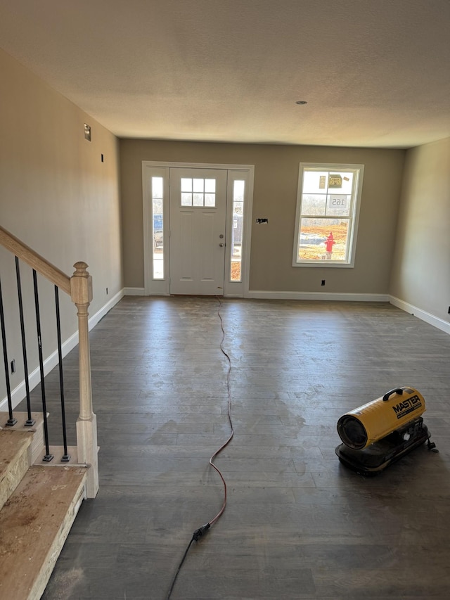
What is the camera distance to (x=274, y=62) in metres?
2.61

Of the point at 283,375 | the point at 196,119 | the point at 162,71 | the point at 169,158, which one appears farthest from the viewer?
the point at 169,158

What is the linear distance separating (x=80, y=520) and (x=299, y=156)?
577 cm

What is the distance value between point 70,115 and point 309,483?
155 inches

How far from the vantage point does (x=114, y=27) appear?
7.13 feet

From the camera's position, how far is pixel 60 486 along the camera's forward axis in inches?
68.4

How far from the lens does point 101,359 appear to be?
12.1 ft

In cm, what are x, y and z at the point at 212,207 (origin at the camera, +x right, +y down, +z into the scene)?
(-21, -154, 622)

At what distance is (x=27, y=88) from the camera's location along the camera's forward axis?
9.45 ft

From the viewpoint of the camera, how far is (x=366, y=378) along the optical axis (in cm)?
341

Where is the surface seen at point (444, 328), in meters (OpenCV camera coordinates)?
(2.91, 0.38, 4.93)

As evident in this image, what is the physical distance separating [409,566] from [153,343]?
310cm

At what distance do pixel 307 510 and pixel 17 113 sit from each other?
3.25 m

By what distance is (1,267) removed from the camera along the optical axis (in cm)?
251

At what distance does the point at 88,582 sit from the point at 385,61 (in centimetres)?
336

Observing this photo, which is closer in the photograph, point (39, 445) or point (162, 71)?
point (39, 445)

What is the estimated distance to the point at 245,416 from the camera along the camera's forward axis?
9.00 feet

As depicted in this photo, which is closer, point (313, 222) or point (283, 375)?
point (283, 375)

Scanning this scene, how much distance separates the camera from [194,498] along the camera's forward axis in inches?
76.4

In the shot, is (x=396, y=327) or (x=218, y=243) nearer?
(x=396, y=327)

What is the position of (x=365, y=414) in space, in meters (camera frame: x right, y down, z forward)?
(0.80, 0.66, 2.13)

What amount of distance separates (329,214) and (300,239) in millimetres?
635

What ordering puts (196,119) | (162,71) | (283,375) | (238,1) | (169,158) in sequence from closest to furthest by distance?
(238,1)
(162,71)
(283,375)
(196,119)
(169,158)
